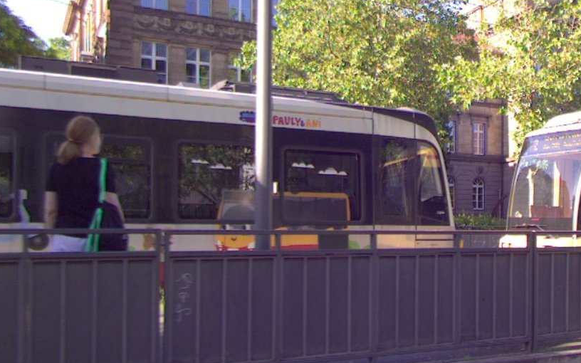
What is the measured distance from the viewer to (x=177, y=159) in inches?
447

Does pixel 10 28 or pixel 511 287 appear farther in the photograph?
pixel 10 28

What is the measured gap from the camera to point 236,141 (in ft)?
38.4

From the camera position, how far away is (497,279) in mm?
5257

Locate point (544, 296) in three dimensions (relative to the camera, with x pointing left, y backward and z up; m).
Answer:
(-2.05, -5.41, -0.90)

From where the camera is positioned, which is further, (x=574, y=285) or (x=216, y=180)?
(x=216, y=180)

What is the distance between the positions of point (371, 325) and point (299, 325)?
0.52 m

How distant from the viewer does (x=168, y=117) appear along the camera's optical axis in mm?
11326

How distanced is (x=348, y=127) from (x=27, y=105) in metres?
4.92

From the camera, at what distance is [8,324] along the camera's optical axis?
13.5ft

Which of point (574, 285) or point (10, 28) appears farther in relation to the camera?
point (10, 28)

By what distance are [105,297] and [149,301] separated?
247 millimetres

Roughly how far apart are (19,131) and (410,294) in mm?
7427

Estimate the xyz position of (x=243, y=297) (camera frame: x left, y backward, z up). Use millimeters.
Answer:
(281, -4588, -715)

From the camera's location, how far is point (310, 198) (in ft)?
39.5

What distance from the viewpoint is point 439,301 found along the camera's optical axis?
16.8ft

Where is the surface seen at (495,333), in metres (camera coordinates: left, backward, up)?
(-1.60, -5.27, -1.14)

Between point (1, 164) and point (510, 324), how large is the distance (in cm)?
775

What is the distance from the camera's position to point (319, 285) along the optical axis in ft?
15.3

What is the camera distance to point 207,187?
12296mm

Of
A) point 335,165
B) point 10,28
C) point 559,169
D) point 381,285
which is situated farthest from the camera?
point 10,28

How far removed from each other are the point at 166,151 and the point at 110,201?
29.2ft

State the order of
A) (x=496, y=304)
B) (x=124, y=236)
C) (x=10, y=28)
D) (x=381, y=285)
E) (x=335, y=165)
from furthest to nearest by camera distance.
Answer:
(x=10, y=28), (x=335, y=165), (x=496, y=304), (x=381, y=285), (x=124, y=236)
